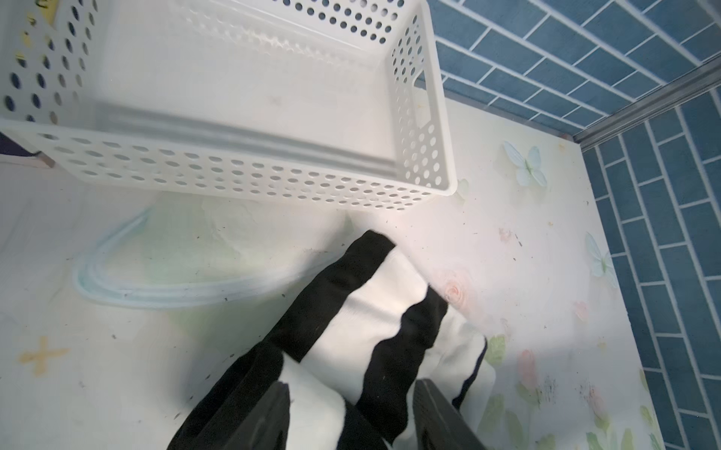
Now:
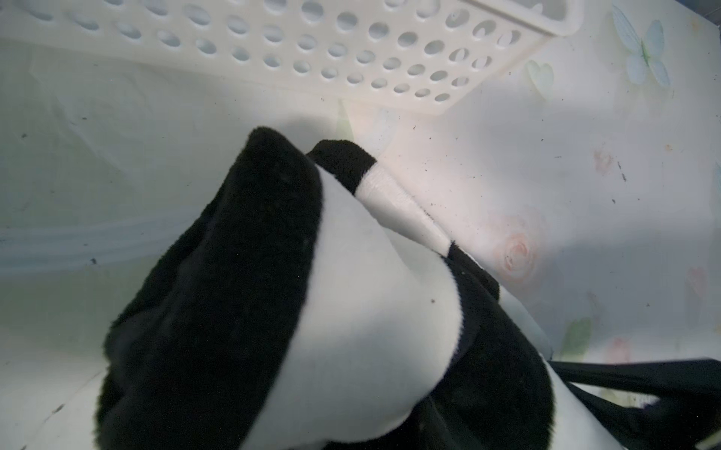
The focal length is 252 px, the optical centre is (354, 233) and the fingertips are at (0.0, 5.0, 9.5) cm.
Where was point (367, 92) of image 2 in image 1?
[361, 207]
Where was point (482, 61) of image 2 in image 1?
[417, 199]
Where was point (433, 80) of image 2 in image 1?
[395, 204]
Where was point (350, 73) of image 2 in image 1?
[353, 202]
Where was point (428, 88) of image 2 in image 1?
[392, 206]
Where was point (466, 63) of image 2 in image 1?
[410, 199]
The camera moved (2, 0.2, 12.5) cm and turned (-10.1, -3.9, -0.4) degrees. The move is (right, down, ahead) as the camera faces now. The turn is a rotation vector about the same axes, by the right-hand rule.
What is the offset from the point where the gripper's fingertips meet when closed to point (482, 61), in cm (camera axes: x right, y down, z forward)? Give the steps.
Same point in image 1: (417, 199)
Lens distortion: small
With the camera's turn undone = (417, 199) rotated by (10.1, 3.9, 0.4) degrees = (439, 151)
Parallax in y = 151 - 61 = 90 px
Pixels from centre = 151 - 233 = -82 px
Depth = (focal length × move down - pixels from centre × move ahead) / parallax = (252 × 0.2 - (-82) × 12.5) / 90 = (50.4 - (-1025)) / 90 = 1075.4 / 90 = 11.9 cm
Right of the camera ≈ 6.0 cm
Down from the camera ≈ -7.6 cm
Offset = (right, down, depth) - fingertips = (6.0, -7.6, 11.9) - (0.0, 5.0, 9.5) = (6.0, -12.6, 2.4) cm
Between the fingers? no
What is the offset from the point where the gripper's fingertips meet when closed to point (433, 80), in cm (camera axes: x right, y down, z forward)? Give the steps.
Same point in image 1: (395, 204)
Lens distortion: small
With the camera's turn undone = (395, 204) rotated by (10.1, 3.9, 0.4) degrees = (415, 157)
Parallax in y = 157 - 80 = 77 px
Pixels from centre = 157 - 233 = -76 px
Depth = (focal length × move down - pixels from centre × move ahead) / parallax = (252 × 0.2 - (-76) × 12.5) / 77 = (50.4 - (-950)) / 77 = 1000.4 / 77 = 13.0 cm
Right of the camera ≈ 4.1 cm
Down from the camera ≈ -7.4 cm
Offset = (right, down, depth) - fingertips = (4.1, -7.4, 13.0) - (0.0, 5.0, 9.5) = (4.1, -12.4, 3.5) cm
Between the fingers? no
